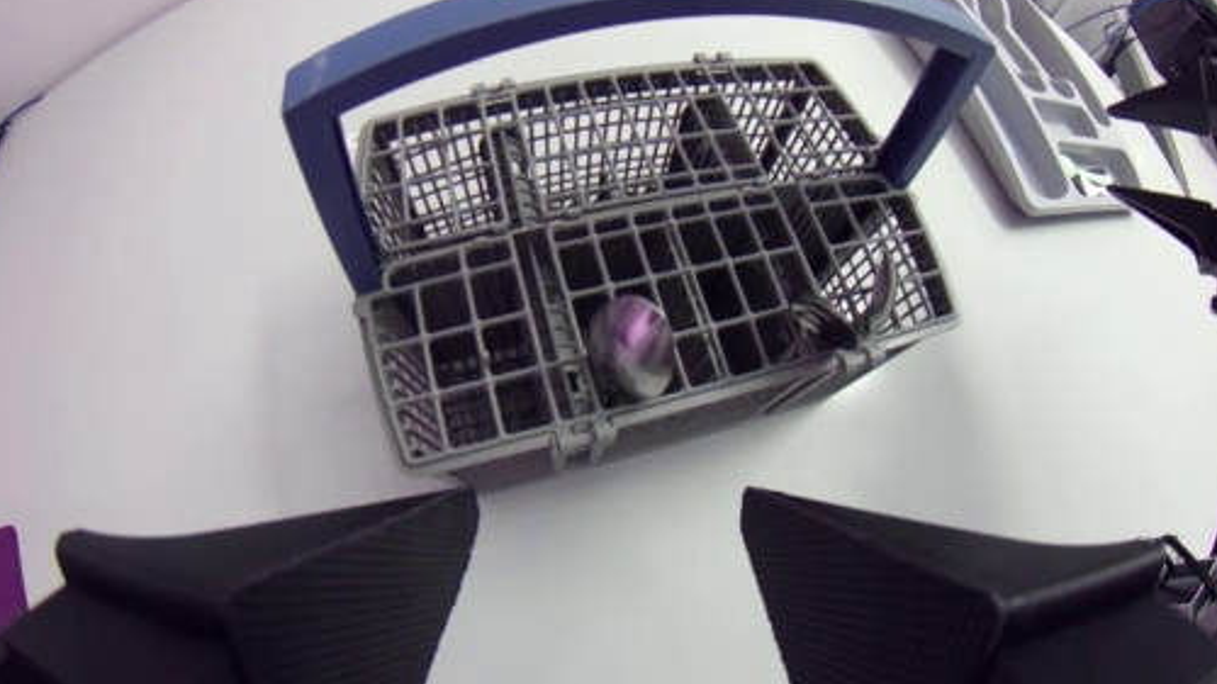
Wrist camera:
* **the spoon at (x=631, y=342) width:** 24 millimeters
* **the basket at (x=463, y=351) range from camera:** 182 millimeters
* **which nearer the spoon at (x=631, y=342) or the organizer at (x=1050, y=110):** The spoon
* **straight-line distance the organizer at (x=1050, y=110) to the spoon at (x=631, y=342):** 567 millimeters
